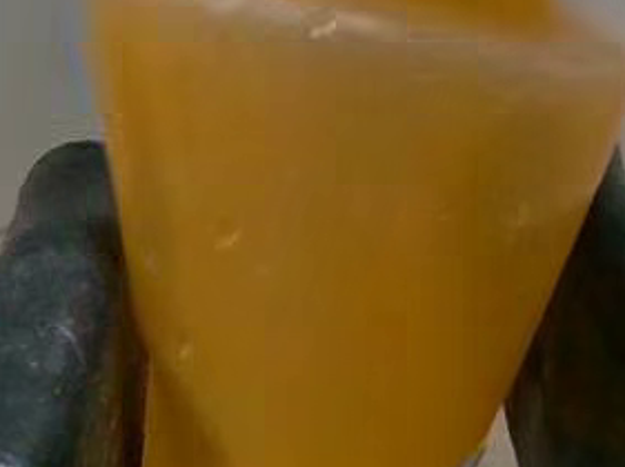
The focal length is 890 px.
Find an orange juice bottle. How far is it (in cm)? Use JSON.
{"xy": [361, 105], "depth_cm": 5.7}
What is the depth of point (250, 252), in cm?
6.2
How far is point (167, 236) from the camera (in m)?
0.065
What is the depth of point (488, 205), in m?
0.062
